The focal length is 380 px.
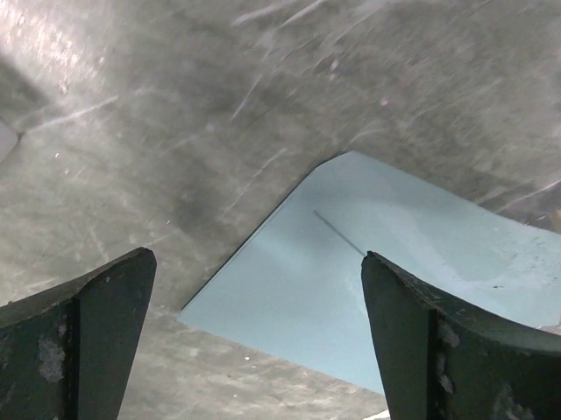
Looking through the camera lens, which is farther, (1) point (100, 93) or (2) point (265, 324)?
(2) point (265, 324)

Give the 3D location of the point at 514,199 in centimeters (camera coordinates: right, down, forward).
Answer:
(12.0, -0.5, 19.6)

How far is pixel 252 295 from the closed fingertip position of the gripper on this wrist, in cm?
6.3

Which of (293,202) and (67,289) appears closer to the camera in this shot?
(67,289)

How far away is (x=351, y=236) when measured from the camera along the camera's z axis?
0.19m

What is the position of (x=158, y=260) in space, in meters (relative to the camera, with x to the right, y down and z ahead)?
(-0.059, 0.024, 0.181)

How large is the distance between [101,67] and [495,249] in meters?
0.21

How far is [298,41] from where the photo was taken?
0.13m

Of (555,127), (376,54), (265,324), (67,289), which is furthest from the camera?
(265,324)

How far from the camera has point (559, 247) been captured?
222 millimetres

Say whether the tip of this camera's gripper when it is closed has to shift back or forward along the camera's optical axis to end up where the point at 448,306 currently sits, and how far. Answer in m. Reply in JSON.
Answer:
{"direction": "back", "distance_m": 0.059}

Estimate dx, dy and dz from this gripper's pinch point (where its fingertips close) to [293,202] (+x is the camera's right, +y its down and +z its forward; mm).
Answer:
(15, -22, 25)

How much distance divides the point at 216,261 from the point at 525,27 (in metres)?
0.16

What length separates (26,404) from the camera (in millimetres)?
71

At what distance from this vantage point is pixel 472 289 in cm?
22.8

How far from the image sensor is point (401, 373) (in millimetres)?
104

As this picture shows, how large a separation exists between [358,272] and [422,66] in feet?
0.35

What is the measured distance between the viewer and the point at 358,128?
0.16m

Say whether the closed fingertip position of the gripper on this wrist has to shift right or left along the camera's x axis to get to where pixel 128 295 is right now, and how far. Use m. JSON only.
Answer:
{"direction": "left", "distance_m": 0.040}

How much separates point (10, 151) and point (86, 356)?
0.09 metres

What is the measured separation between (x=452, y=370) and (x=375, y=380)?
0.23m

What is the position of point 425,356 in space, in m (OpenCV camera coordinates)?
(0.034, 0.034, 0.088)

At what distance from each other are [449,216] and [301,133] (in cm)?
9.4

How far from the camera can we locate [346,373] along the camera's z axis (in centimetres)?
26.6

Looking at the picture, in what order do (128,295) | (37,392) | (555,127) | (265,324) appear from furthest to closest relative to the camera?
1. (265,324)
2. (555,127)
3. (128,295)
4. (37,392)

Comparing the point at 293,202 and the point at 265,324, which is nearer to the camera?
the point at 293,202

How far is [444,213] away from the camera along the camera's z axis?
0.635ft
